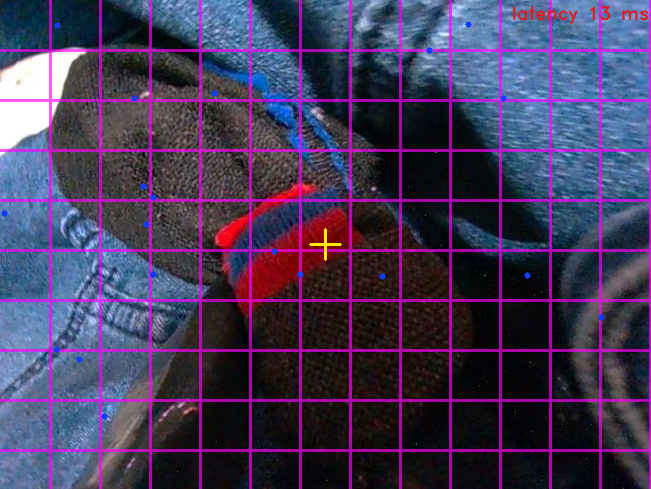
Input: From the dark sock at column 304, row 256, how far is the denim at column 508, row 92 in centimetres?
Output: Roughly 4.1cm in a straight line.
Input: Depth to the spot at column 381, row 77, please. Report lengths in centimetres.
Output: Close to 8.3cm.
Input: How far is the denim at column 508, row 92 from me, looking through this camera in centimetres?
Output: 6.4cm or so.
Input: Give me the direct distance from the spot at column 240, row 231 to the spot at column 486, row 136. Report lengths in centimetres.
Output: They're about 4.6cm apart.
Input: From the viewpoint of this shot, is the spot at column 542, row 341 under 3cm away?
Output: no
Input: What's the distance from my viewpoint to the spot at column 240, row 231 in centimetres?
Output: 7.7cm from the camera.
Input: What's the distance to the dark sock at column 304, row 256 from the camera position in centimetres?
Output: The depth is 6.9cm.
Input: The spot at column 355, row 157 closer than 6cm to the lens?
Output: no
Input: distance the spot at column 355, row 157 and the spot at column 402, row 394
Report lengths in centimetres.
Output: Somewhere around 5.2cm.
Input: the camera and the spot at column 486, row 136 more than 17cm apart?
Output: no
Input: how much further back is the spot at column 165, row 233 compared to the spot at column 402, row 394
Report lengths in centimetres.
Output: 3.0cm, approximately.
